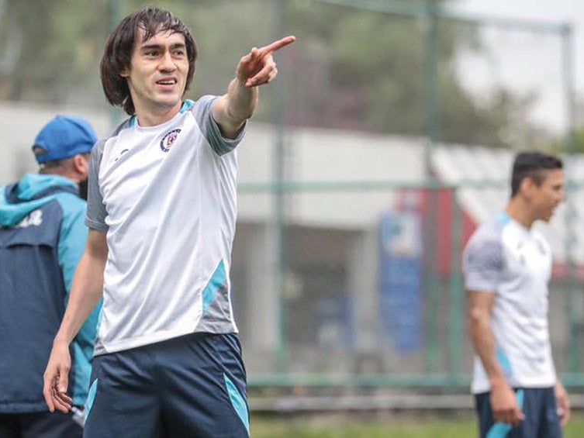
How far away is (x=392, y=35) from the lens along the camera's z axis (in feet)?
110

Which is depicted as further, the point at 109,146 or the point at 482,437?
the point at 482,437

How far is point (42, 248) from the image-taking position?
38.0 ft

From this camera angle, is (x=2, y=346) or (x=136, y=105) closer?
(x=136, y=105)

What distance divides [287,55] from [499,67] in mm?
3501

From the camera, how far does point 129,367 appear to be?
9.23 meters

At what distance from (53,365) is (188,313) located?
89 cm

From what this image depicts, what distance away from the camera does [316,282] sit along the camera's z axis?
91.9 feet

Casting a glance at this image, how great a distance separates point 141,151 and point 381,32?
23478 millimetres

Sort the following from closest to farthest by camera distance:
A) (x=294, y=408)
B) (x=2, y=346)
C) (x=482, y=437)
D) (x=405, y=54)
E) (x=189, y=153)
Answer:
1. (x=189, y=153)
2. (x=2, y=346)
3. (x=482, y=437)
4. (x=294, y=408)
5. (x=405, y=54)

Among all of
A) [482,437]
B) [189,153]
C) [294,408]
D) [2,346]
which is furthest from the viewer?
[294,408]

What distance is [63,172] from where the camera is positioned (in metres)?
12.3

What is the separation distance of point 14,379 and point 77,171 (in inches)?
46.1

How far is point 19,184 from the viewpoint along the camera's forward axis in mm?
11983

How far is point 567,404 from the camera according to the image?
14.8m

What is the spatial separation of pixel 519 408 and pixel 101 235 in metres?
4.29

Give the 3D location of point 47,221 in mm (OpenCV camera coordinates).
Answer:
(-934, 9, 11656)

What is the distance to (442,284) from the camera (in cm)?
2828

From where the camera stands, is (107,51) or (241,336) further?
(241,336)

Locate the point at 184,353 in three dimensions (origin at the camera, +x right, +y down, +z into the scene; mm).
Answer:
(-323, 404, 9130)

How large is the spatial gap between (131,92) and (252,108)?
110 centimetres

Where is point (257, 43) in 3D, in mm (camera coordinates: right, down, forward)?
(-344, -1733, 30029)

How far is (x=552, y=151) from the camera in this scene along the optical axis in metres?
32.4
